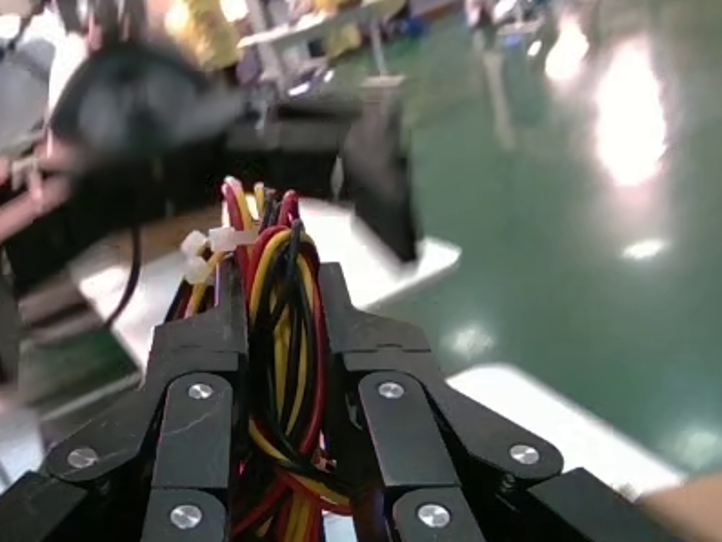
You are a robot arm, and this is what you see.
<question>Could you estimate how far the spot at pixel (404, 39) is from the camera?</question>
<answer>299.8 inches</answer>
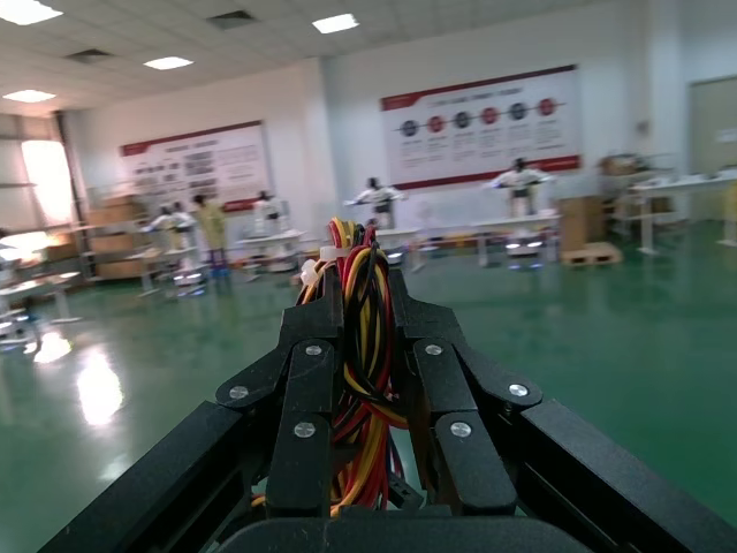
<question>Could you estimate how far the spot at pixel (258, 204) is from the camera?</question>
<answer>355.0 inches</answer>
